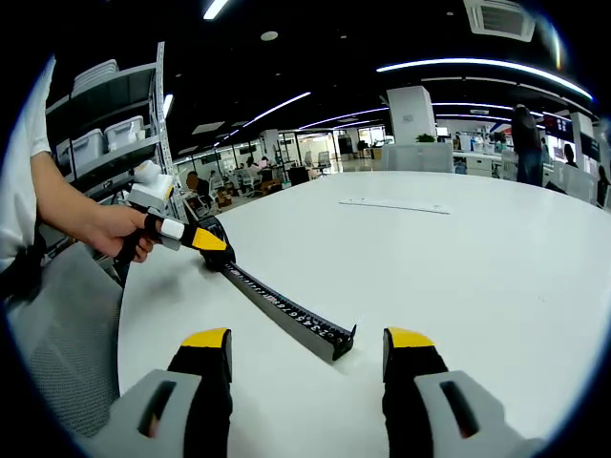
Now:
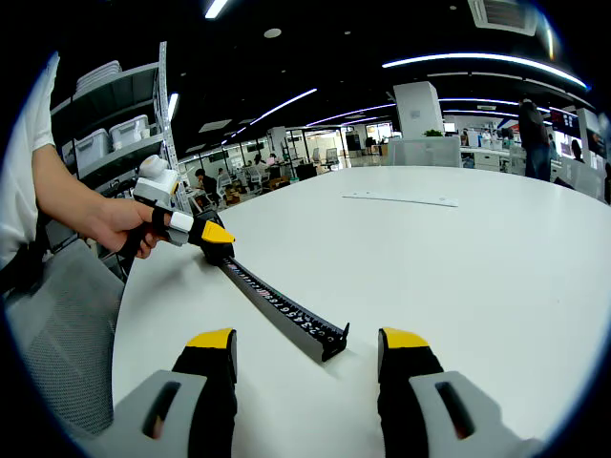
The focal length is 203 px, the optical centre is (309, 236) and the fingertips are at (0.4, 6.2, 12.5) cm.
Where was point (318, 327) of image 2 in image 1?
[327, 330]
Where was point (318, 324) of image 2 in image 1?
[326, 327]
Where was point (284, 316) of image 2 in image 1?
[294, 320]
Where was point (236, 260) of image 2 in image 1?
[238, 266]
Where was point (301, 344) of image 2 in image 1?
[311, 347]
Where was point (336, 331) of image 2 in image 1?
[344, 333]
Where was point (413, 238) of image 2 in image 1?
[409, 244]
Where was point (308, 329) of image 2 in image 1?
[318, 332]
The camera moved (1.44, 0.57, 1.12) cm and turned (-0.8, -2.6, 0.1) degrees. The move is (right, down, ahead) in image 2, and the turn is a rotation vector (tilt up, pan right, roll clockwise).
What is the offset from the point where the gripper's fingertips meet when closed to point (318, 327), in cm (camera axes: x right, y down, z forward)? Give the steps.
Match in image 1: (327, 330)
Lens distortion: small
Without the rotation = (327, 330) rotated by (0.8, 2.6, -0.1) degrees = (336, 327)
Disparity in x = 336 − 318 = 18 px
Pixels from centre = 336 − 309 = 27 px
Depth = (focal length × move right − pixels from centre × move ahead) ÷ disparity = (203 × 1.44 − 27 × 1.12) ÷ 18 = (292.32 − 30.24) ÷ 18 = 262.08 ÷ 18 = 14.6 cm
Right of the camera ≈ 0.7 cm
Down from the camera ≈ 7.1 cm
Offset = (right, down, depth) − fingertips = (0.7, 7.1, 14.6) − (0.4, 6.2, 12.5) = (0.3, 0.9, 2.1) cm
Would closing now pinch that exact spot? no
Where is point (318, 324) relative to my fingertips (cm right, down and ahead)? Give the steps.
Match in image 1: (326, 327)
Lens distortion: too large to triangulate
Estimated depth ≈ 14.1 cm
Right of the camera ≈ 0.7 cm
Down from the camera ≈ 6.6 cm
Offset = (right, down, depth) − fingertips = (0.7, 6.6, 14.1) − (0.4, 6.2, 12.5) = (0.3, 0.4, 1.6) cm
Would closing now pinch that exact spot? no
